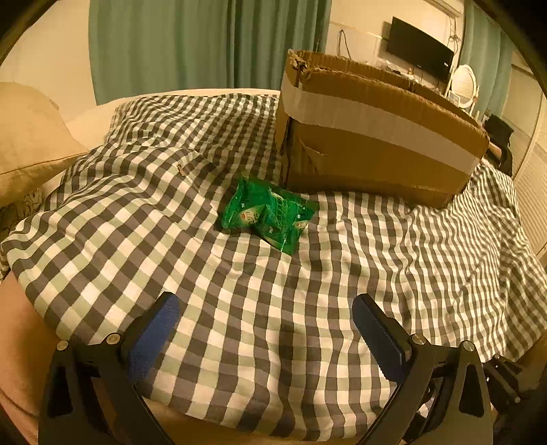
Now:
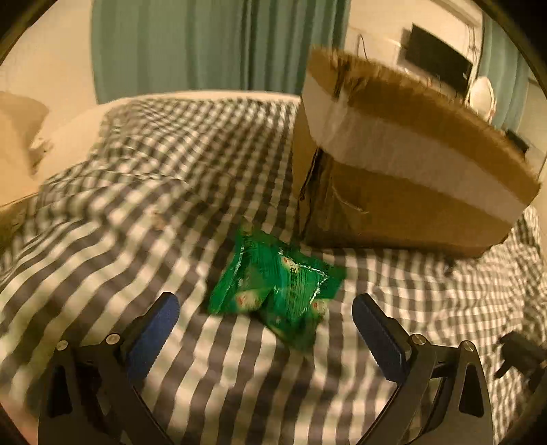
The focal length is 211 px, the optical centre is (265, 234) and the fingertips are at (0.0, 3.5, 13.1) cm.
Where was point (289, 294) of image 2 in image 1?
[277, 212]
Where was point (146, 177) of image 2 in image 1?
[167, 147]
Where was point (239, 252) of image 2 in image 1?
[241, 188]
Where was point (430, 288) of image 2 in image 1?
[391, 220]
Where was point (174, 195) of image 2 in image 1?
[190, 158]
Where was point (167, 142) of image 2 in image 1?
[176, 126]
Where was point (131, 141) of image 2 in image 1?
[147, 126]
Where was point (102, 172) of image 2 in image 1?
[128, 146]
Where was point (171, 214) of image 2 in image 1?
[188, 170]
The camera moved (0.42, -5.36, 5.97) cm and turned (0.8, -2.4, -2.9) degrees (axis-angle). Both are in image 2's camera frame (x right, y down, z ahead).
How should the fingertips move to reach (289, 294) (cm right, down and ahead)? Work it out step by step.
Match in image 1: (277, 212)
Lens distortion: small
Corrected for the turn = (277, 212) rotated by (-0.8, 2.4, 2.9) degrees = (287, 216)
Parallax in y = 216 - 294 = -78 px
Pixels from centre = 216 - 234 = -18 px
Depth = (focal length * move down - pixels from centre * move ahead) / parallax = (211 * (-5.36) - (-18) * 5.97) / (-78) = (-1130.96 - (-107.46)) / (-78) = -1023.5 / (-78) = 13.1 cm
Right of the camera ~ 1.6 cm
Down from the camera ~ 3.9 cm
From the fingertips = (right, down, depth) - fingertips = (1.6, 3.9, 13.1) - (0.0, 3.5, 13.1) = (1.6, 0.4, 0.0) cm
Between the fingers? yes
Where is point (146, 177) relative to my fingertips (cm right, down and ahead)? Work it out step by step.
Match in image 1: (167, 147)
Lens distortion: noticeable, but triangulation still works here
Corrected for the turn = (167, 147) rotated by (-0.8, 2.4, 2.9) degrees = (182, 147)
Parallax in x = 182 - 146 = 36 px
Pixels from centre = 182 - 265 = -83 px
Depth = (focal length * move right - pixels from centre * move ahead) / parallax = (211 * 0.42 - (-83) * 5.97) / 36 = (88.62 - (-495.51)) / 36 = 584.13 / 36 = 16.2 cm
Right of the camera ~ -10.6 cm
Down from the camera ~ -5.1 cm
From the fingertips = (right, down, depth) - fingertips = (-10.6, -5.1, 16.2) - (0.0, 3.5, 13.1) = (-10.6, -8.6, 3.1) cm
Between the fingers? no
